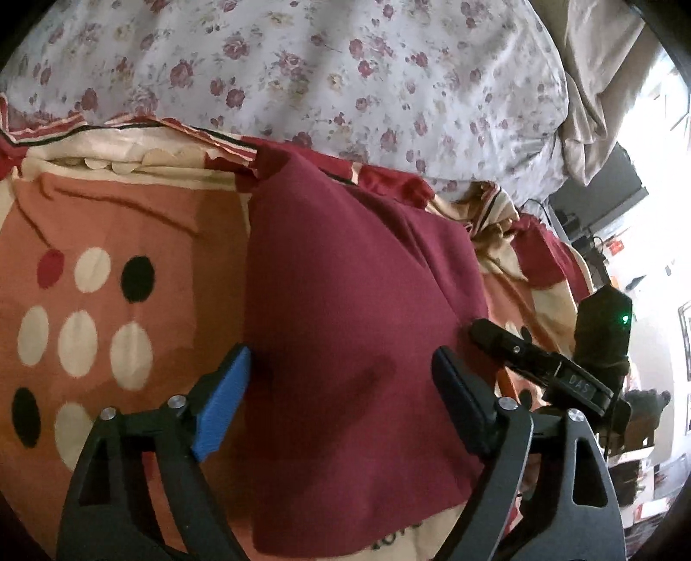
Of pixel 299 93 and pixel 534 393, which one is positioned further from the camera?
pixel 534 393

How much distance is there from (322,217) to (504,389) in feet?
0.907

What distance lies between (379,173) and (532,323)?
35.4 centimetres

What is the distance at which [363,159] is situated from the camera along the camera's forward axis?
0.994ft

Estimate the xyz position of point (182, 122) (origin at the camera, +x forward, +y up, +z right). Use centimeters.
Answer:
(19.4, 16.0, -15.9)

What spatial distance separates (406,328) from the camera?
0.144 meters

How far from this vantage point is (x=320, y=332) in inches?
4.76

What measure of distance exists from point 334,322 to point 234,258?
0.329ft

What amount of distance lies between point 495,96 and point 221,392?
56.0cm

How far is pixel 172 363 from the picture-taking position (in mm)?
119

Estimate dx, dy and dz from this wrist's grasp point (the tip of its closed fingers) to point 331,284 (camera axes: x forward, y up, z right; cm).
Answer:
(0.2, 3.4, -0.5)

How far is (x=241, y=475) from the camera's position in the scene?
99 millimetres

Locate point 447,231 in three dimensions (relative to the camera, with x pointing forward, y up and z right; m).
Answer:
(0.230, 0.047, 0.098)

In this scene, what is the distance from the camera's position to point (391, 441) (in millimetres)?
107

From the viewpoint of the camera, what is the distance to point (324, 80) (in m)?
0.227

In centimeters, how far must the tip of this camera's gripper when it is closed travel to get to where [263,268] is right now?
6.1

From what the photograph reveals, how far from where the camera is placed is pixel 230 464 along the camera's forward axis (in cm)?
10.1

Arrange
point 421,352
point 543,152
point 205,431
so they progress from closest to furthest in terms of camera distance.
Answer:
point 205,431
point 421,352
point 543,152

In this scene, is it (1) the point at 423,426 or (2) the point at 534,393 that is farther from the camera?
(2) the point at 534,393

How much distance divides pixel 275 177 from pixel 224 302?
90 millimetres

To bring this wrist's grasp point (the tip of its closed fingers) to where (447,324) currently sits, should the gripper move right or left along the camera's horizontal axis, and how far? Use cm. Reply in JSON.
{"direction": "right", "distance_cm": 7.1}

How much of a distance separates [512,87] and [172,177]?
1.854 ft

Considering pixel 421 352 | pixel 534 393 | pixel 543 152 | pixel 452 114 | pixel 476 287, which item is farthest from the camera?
pixel 543 152

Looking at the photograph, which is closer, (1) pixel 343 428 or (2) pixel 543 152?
(1) pixel 343 428

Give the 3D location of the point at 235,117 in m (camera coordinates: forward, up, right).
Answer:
(0.217, 0.168, -0.108)

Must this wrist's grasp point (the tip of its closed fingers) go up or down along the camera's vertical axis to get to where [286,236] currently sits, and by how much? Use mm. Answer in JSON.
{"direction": "up", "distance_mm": 60}

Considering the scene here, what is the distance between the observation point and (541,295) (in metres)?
0.388
